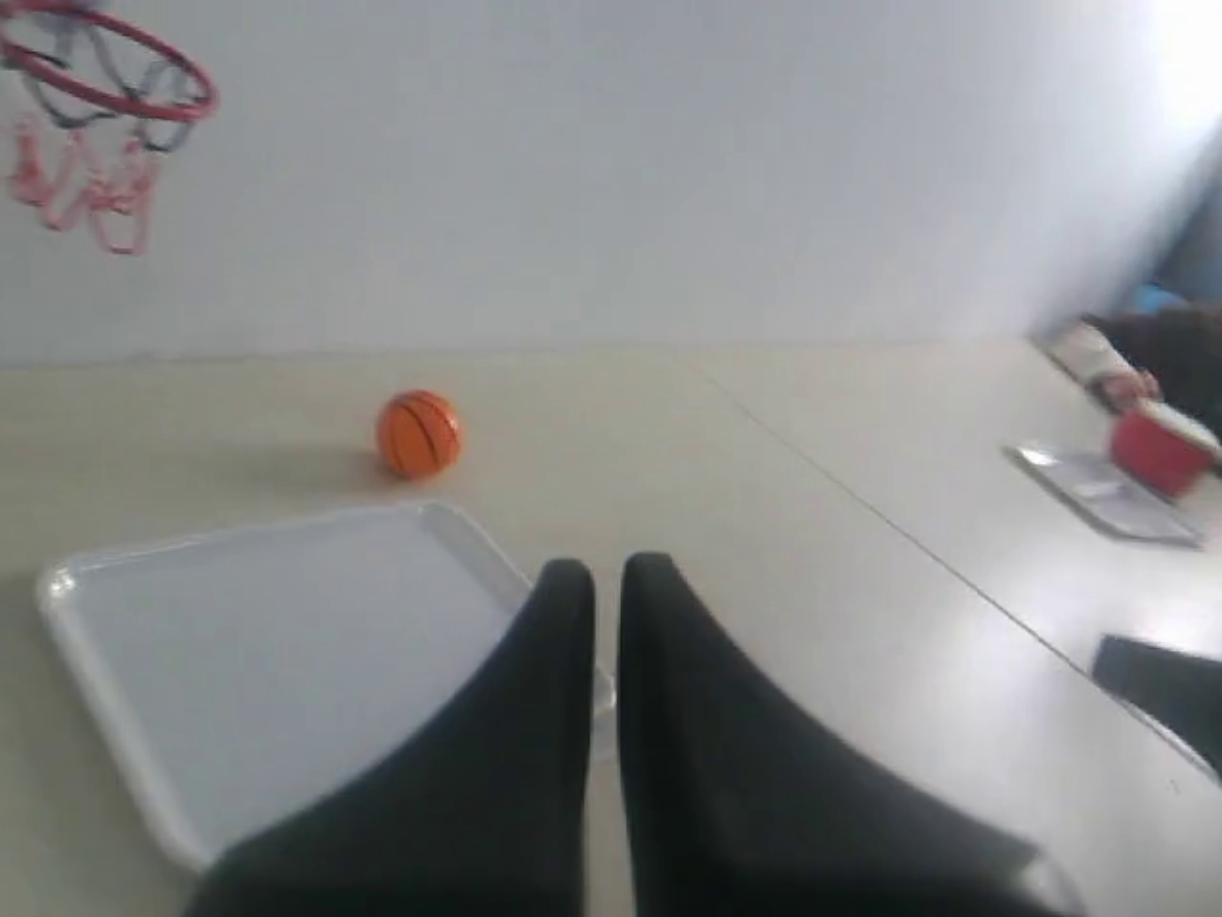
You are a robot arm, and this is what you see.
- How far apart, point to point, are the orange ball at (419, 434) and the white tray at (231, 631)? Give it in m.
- roughly 0.195 m
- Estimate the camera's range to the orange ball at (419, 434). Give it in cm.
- The camera is 64.0 cm from the orange ball at (419, 434).
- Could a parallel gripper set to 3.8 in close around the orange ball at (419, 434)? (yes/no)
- yes
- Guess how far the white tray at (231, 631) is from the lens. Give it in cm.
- Looks like 48.4 cm.
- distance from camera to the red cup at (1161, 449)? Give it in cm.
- Somewhere near 135.4 cm.
